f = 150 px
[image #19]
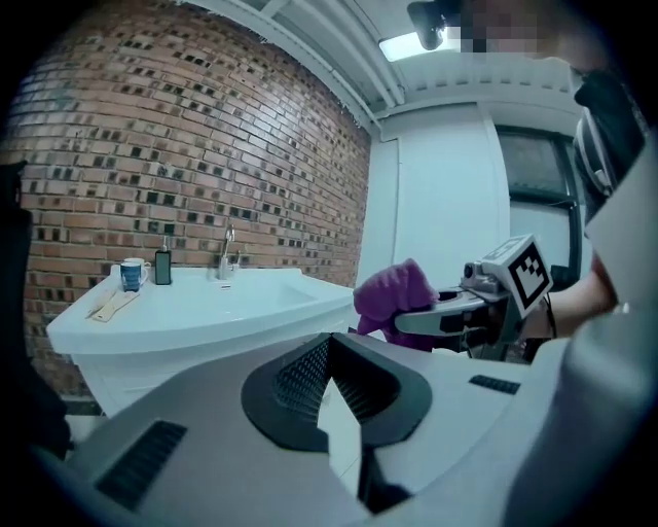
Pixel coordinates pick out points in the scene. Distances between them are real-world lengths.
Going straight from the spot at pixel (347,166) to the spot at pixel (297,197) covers 712 mm.
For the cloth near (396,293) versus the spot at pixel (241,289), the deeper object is the spot at pixel (241,289).
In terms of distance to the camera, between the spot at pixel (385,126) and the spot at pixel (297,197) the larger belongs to the spot at pixel (385,126).
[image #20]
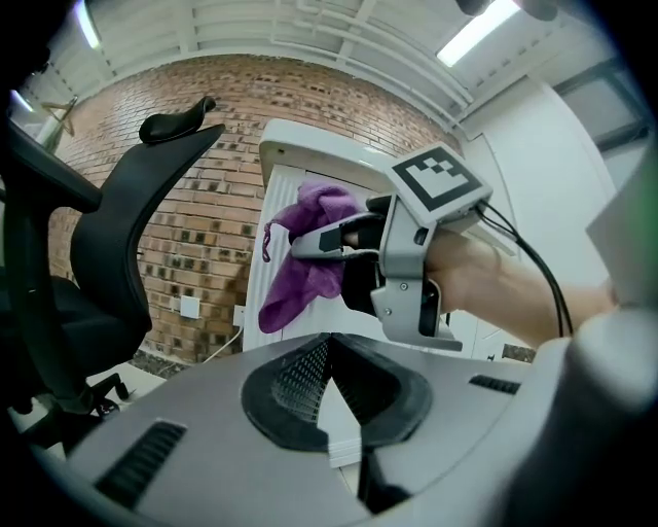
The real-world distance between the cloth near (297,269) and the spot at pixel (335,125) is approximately 1060 mm.
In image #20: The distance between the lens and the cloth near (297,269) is 171 mm.
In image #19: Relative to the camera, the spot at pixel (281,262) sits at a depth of 959 mm.
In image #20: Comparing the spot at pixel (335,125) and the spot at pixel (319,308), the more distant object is the spot at pixel (335,125).
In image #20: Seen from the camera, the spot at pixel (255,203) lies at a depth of 636 mm.
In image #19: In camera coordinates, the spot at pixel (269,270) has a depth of 896 mm.
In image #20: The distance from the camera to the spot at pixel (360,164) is 203 mm.
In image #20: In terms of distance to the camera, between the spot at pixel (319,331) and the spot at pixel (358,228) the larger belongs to the spot at pixel (319,331).
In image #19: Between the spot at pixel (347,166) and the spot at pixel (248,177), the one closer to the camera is the spot at pixel (248,177).
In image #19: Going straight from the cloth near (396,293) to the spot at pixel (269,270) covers 859 mm.
